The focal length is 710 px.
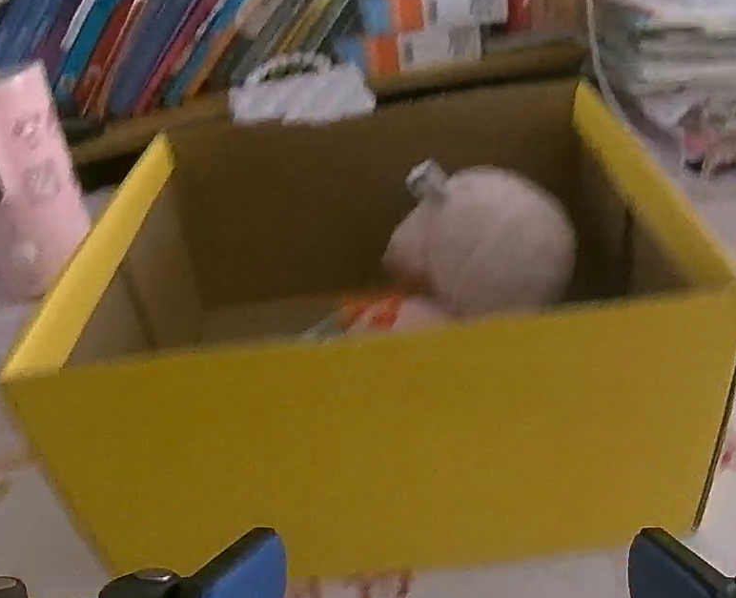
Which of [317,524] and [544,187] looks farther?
[544,187]

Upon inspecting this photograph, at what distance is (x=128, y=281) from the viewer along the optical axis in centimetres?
32.1

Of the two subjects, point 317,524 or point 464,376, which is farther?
point 317,524

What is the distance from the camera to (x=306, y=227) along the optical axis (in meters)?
0.42

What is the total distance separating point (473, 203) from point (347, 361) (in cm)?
13.8

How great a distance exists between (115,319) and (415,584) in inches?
6.67

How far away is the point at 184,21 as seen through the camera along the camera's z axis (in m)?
0.69

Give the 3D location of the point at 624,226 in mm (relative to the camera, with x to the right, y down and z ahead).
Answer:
(115, -34, 307)

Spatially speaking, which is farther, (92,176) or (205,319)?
(92,176)

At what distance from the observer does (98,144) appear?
2.233 feet

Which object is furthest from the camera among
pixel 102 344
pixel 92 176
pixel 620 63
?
pixel 92 176

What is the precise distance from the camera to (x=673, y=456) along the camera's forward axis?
228 mm

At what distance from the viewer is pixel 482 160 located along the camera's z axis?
39.0 centimetres

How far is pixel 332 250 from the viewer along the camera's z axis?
426mm

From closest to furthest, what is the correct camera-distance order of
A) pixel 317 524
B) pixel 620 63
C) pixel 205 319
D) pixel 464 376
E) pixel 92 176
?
pixel 464 376, pixel 317 524, pixel 205 319, pixel 620 63, pixel 92 176

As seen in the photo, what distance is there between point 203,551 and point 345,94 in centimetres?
46.4

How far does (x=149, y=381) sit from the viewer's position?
0.683 ft

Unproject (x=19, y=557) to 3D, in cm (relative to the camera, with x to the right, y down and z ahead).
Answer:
(-17.1, 11.8, 29.7)

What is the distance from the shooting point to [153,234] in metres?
0.36

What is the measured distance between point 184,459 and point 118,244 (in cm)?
12.8

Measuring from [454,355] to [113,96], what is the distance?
2.073 feet

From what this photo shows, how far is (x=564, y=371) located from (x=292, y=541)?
0.393 ft

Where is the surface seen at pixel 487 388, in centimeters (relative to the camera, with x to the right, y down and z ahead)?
(3.6, 2.7, 21.0)
